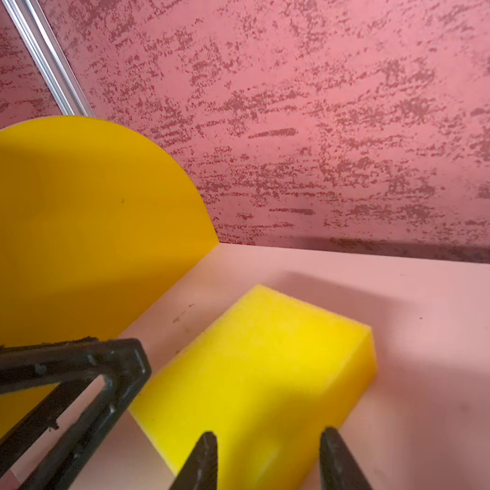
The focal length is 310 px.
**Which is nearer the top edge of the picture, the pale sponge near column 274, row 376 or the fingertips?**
the pale sponge near column 274, row 376

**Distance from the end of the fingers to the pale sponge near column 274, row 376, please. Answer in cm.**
2.8 cm

